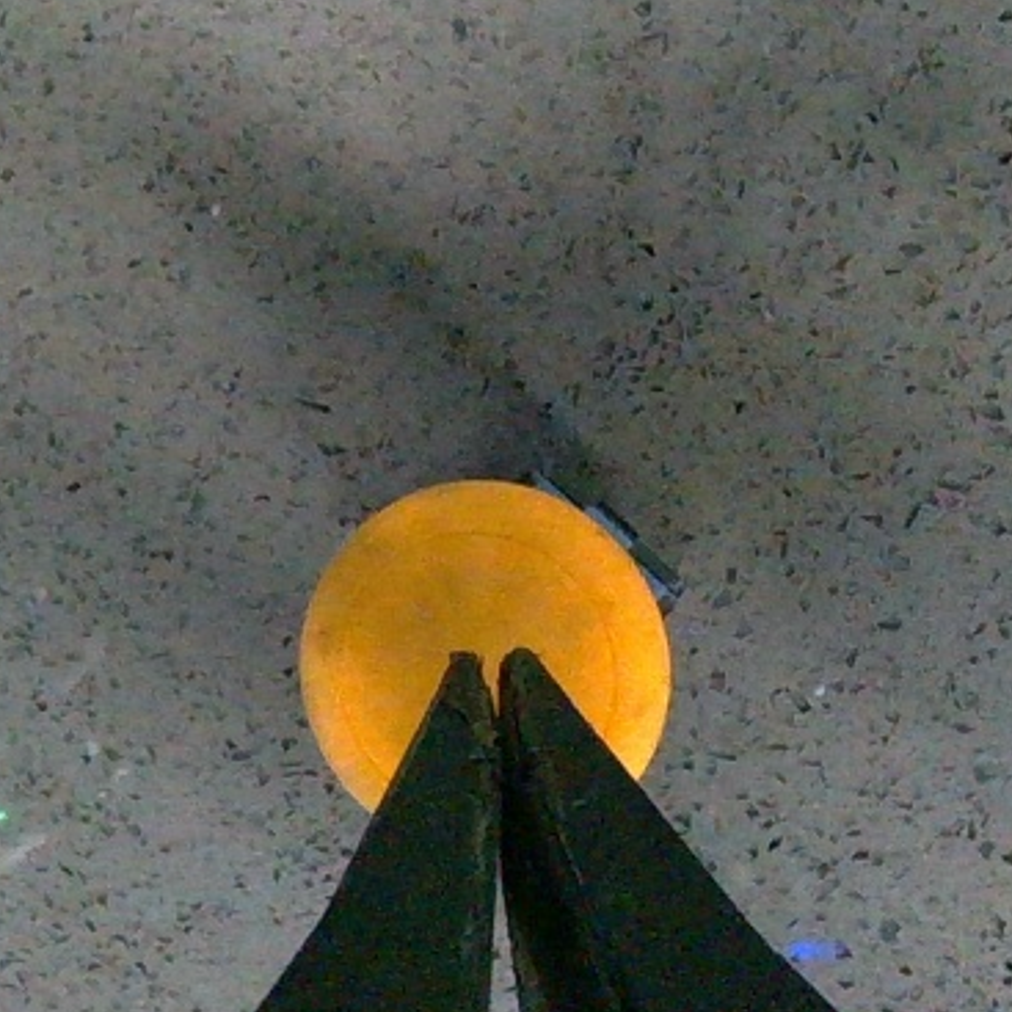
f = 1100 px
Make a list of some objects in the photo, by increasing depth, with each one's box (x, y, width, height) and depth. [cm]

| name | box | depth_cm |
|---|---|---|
| orange round disc | [301, 480, 372, 331] | 10.7 |
| black plastic part | [524, 472, 160, 146] | 16.0 |

